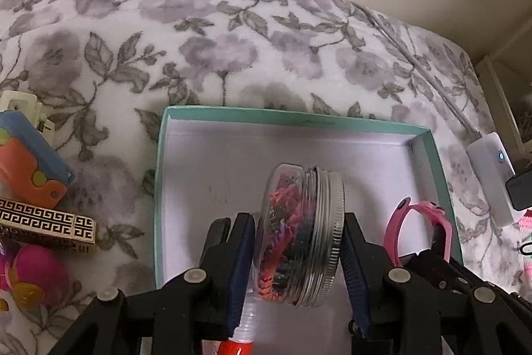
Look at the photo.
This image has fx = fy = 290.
Would the jar located at column 298, row 239 need a longer hook than the pink watch located at column 435, row 215 to pull it in to the camera?
No
Would the pink watch located at column 435, row 215 lead if the jar located at column 298, row 239 and the pink watch located at column 435, row 215 got reeled in toward the camera together?
No
Would a block dropped immediately to the image-left of the pink watch located at column 435, row 215 crowd the space between the pink watch located at column 435, row 215 and the jar located at column 298, row 239?
Yes
Does moving the jar located at column 298, row 239 a short way to the left in the image take it farther from the pink watch located at column 435, row 215?
Yes
